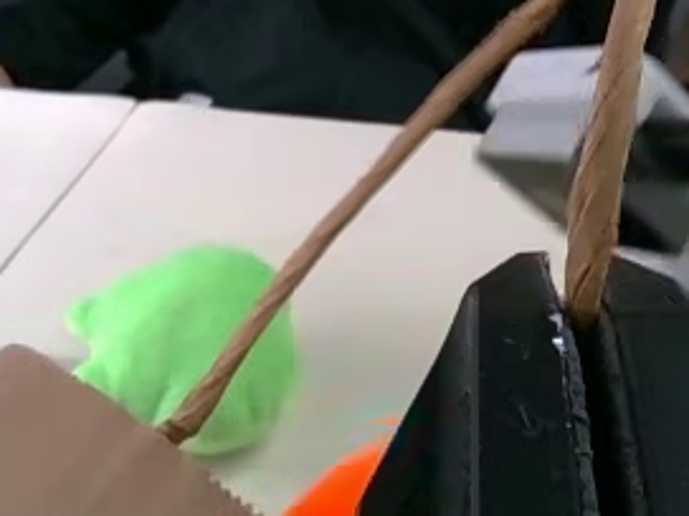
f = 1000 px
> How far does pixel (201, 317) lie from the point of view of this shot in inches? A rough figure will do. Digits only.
15
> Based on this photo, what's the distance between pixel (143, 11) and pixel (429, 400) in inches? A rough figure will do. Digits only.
39
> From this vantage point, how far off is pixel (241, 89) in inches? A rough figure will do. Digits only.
35
